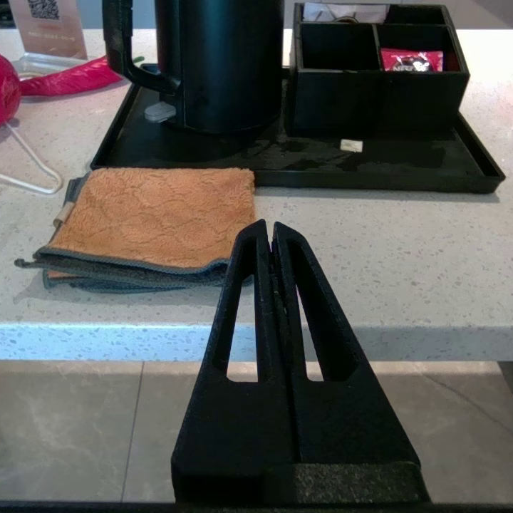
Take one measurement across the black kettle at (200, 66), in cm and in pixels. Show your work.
True size: about 16.7 cm
Edge pixels: (111, 66), (281, 66)
Apparent size = 281 - 111 = 170 px
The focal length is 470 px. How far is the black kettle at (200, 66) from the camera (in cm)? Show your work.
Distance from the camera = focal length * true size / apparent size = 470 * 16.7 / 170 = 46.2 cm
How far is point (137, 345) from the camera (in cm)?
29.8
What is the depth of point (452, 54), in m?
0.47
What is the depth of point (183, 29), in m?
0.41
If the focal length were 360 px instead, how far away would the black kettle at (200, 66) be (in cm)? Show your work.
Distance from the camera = focal length * true size / apparent size = 360 * 16.7 / 170 = 35.4 cm
